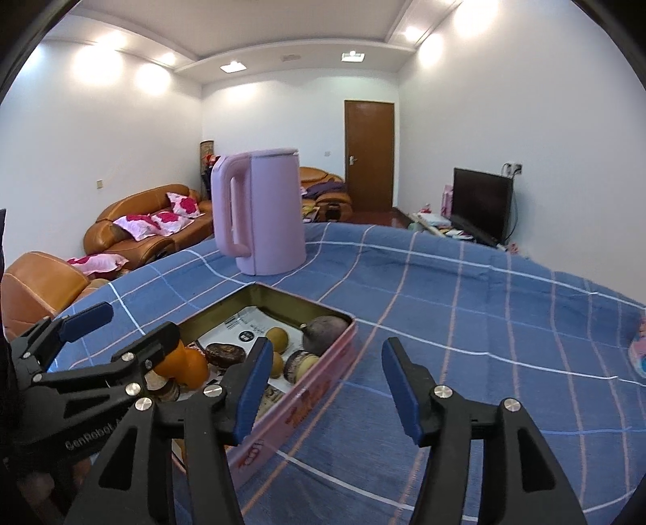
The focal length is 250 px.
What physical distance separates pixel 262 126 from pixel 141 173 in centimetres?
223.5

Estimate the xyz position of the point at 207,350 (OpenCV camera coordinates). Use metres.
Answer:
(-0.115, 0.070, 0.215)

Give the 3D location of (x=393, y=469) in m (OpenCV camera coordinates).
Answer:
(0.049, 0.139, 0.136)

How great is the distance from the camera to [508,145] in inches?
46.72

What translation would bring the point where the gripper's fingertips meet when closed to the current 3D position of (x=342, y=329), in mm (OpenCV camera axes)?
(14, 11, 93)

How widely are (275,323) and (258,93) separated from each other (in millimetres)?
4629

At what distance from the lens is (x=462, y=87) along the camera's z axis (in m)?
1.535

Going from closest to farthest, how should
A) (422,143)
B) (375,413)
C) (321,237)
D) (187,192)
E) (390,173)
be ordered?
1. (375,413)
2. (321,237)
3. (422,143)
4. (187,192)
5. (390,173)

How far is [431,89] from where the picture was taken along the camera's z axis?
2.159 metres

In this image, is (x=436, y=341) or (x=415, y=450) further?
(x=436, y=341)

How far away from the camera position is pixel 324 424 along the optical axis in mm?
177

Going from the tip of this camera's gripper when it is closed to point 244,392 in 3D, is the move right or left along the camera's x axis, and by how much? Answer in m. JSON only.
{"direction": "left", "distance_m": 0.029}

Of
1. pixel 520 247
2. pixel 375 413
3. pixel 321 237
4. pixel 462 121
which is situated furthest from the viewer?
pixel 462 121

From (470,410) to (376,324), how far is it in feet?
0.767

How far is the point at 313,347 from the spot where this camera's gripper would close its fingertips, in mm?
95

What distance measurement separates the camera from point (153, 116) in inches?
87.98

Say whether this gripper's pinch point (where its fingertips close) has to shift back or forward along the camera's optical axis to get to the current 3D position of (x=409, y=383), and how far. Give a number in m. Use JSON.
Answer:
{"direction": "back", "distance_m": 0.050}

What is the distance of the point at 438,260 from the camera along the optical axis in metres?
0.376

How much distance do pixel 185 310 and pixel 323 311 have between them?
0.215 meters

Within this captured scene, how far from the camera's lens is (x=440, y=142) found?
2.264 meters

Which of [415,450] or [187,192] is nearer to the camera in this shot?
[415,450]

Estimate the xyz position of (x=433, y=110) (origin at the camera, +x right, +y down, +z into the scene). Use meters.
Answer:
(1.284, -1.992, 2.260)

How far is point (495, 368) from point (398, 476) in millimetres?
161

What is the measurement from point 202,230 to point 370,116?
3.318 metres

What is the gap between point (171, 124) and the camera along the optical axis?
268.8cm

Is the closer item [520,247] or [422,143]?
[520,247]

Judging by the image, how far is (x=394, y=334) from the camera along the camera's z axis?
27.8 centimetres
